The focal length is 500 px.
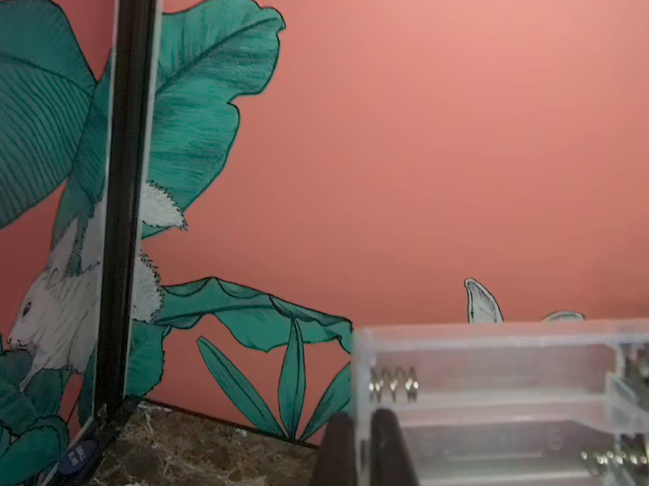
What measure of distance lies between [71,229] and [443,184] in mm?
436

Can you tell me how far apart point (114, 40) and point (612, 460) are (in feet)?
1.95

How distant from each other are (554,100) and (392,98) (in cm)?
19.1

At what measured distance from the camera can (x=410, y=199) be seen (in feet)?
2.05

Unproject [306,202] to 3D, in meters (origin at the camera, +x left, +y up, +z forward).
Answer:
(0.022, 0.053, 0.644)

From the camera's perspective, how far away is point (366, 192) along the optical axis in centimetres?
62.7

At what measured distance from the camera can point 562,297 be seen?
2.135 ft

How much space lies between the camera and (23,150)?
461 mm

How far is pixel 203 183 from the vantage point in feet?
2.14

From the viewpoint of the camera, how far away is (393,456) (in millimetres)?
85

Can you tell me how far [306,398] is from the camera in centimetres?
76.6

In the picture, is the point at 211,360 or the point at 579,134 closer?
the point at 579,134

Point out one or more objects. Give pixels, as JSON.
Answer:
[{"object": "clear battery box", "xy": [548, 453]}]

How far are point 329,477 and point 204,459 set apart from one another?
69.4 centimetres

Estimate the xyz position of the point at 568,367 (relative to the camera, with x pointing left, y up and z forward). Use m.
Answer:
(-0.051, -0.024, 0.106)

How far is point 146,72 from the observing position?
58.2 centimetres

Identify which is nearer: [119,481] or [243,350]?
[119,481]

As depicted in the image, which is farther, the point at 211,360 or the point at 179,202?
the point at 211,360
